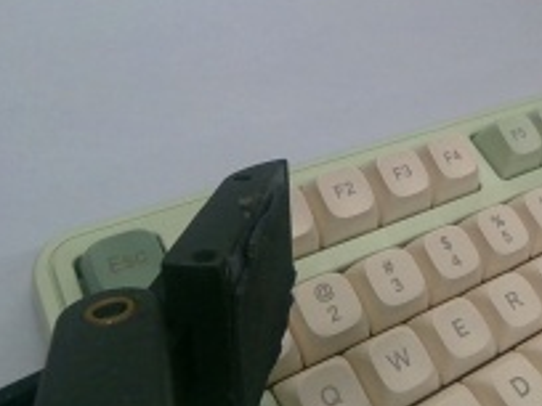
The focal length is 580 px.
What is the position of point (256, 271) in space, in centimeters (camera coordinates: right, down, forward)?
(-0.2, 1.0, 8.3)

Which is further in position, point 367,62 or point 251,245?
point 367,62

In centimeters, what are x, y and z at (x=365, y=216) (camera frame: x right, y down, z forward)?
(2.5, 0.3, 15.2)

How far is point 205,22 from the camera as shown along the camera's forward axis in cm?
25.8

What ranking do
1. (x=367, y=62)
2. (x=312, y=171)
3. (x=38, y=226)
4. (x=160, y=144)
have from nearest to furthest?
(x=312, y=171) → (x=38, y=226) → (x=160, y=144) → (x=367, y=62)

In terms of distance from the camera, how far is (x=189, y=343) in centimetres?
7.8

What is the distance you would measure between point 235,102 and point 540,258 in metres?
0.128

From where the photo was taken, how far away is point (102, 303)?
7.9 centimetres

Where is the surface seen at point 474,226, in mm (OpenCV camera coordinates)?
(56, 7, 153)

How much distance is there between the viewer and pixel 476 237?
15.3cm

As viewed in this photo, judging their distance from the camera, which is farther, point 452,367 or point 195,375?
point 452,367

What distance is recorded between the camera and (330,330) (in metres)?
0.132

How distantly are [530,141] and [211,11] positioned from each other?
0.154 metres

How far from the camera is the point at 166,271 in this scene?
7.7 cm

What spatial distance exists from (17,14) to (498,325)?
0.710ft

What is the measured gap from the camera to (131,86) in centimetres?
22.8

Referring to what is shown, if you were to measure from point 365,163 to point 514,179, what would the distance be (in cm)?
5.1

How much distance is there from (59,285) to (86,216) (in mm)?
51

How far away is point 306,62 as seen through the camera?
0.812ft

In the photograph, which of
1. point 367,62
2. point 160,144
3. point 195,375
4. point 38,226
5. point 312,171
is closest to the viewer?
point 195,375

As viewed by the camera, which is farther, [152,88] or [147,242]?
[152,88]

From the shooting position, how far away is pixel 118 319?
2.96 inches
